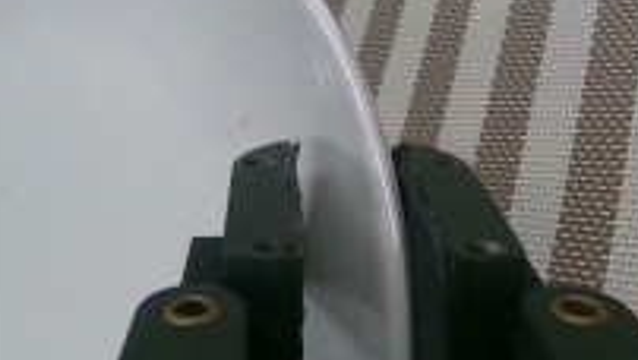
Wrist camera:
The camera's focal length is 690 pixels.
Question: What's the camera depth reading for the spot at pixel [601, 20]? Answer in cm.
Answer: approx. 16.4 centimetres

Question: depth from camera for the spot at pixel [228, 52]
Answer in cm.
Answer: approx. 12.9 centimetres

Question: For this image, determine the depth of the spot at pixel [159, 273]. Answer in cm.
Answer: approx. 15.0 centimetres

